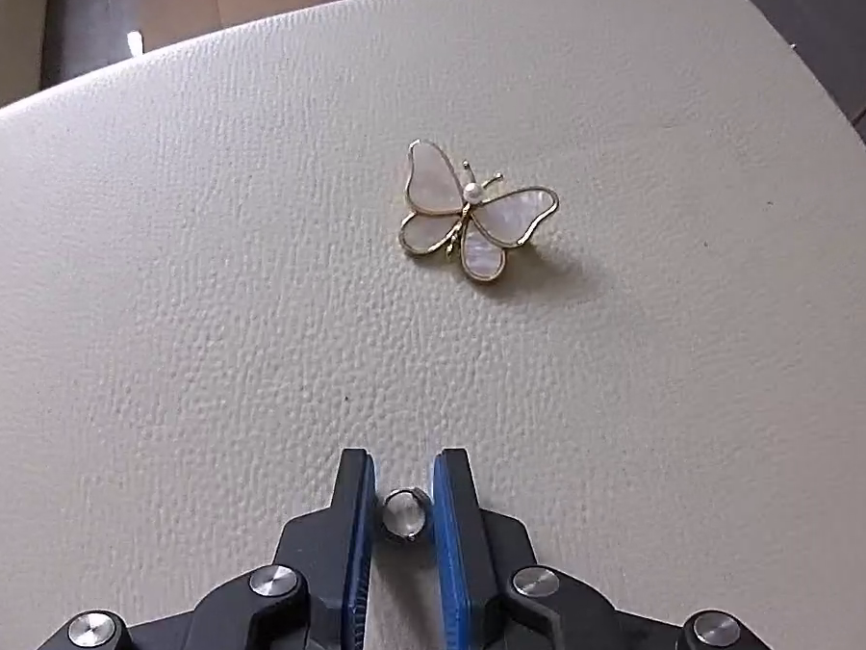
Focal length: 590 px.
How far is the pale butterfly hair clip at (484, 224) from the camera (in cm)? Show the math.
True span ≈ 3.2 cm
Edge pixels: (406, 194), (527, 241)
Apparent span = √((527 - 406)² + (241 - 194)²) = 130 px
Depth = focal length × true span / apparent span = 590 × 3.2 / 130 = 14.5 cm
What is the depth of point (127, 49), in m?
0.750
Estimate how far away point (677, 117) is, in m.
0.166
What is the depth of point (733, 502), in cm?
12.3
